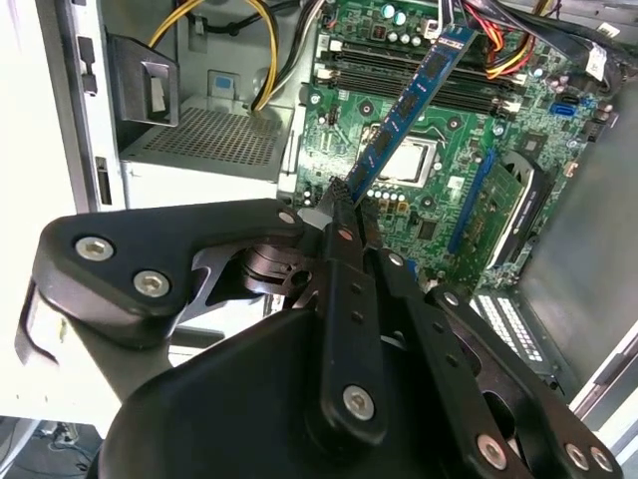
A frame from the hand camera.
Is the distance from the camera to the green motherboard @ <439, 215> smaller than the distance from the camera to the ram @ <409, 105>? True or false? false
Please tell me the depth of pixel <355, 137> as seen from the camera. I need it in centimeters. around 33.8 centimeters
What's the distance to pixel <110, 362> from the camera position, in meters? around 0.066 meters
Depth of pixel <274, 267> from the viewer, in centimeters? around 11.0 centimeters
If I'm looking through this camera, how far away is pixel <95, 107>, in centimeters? around 17.9 centimeters
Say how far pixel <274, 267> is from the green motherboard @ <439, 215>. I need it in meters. around 0.296 meters
